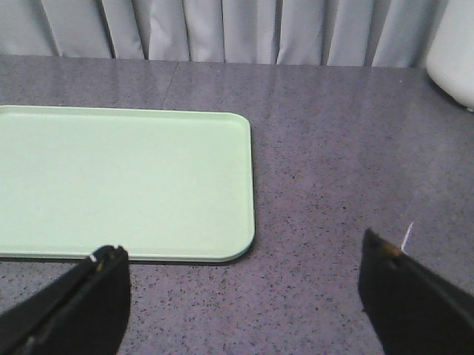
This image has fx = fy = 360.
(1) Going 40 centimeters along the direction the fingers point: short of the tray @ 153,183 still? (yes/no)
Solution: No
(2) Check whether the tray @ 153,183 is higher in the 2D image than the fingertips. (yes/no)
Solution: Yes
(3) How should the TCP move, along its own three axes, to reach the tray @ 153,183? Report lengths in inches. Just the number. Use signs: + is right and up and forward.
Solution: (-3.8, -3.5, 11.2)
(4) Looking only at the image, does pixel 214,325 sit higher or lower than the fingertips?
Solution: Lower
